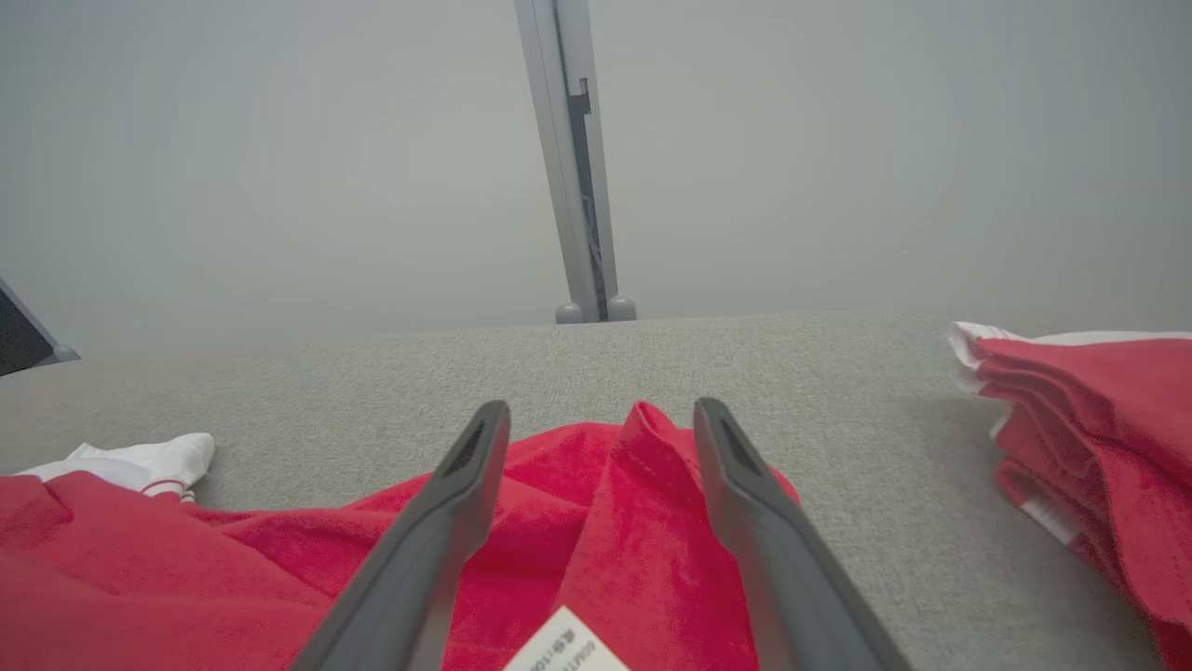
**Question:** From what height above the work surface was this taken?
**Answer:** 6.3 inches

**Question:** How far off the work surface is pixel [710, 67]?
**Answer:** 5.7 inches

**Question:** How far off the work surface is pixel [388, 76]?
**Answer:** 6.8 inches

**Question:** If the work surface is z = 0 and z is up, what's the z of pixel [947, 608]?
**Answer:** 0.0 inches

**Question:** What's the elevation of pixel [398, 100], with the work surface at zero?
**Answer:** 5.9 inches

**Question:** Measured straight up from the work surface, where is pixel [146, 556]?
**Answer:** 1.6 inches

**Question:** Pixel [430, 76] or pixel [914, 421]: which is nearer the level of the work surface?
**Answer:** pixel [914, 421]

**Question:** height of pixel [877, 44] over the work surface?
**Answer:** 6.0 inches

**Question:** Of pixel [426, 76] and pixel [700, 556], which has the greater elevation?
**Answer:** pixel [426, 76]

